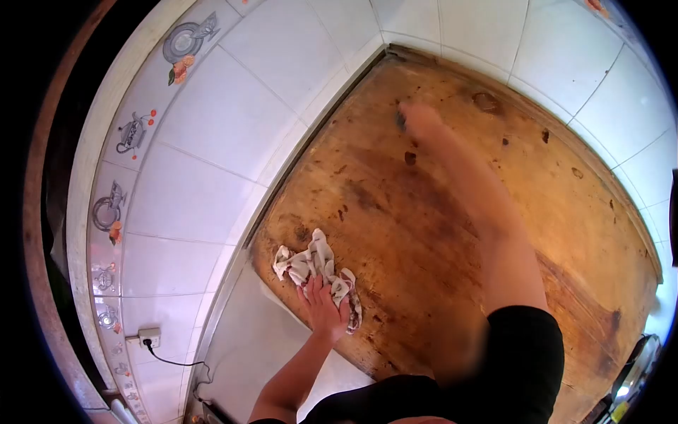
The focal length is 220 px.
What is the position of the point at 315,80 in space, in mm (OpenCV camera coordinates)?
(-104, -343, 460)

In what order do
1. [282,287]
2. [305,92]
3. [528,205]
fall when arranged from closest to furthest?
[528,205], [305,92], [282,287]

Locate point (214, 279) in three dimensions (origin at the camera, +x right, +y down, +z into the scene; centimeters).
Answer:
(-44.4, 19.4, 54.7)

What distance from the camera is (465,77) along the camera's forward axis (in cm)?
44.7

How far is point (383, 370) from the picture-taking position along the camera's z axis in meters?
0.41

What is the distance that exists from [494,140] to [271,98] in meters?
0.52

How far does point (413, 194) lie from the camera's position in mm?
455

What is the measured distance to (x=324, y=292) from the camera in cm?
44.5

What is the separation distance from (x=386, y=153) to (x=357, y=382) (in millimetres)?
592

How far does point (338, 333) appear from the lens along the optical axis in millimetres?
419

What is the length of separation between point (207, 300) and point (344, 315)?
0.49 metres

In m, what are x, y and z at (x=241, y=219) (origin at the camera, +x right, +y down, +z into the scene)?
(-0.319, 0.006, 0.538)

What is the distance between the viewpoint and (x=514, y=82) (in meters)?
0.36

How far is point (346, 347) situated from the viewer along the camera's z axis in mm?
441

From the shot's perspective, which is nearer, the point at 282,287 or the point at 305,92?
the point at 305,92

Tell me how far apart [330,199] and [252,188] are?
8.27 inches

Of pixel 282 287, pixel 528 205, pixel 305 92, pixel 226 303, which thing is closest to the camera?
pixel 528 205

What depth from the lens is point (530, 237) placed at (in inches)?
14.23

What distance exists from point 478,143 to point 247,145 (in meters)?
0.54

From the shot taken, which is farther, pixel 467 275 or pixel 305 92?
pixel 305 92

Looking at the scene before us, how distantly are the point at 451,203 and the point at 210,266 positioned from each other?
664 mm

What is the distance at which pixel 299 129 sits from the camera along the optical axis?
53.0 cm
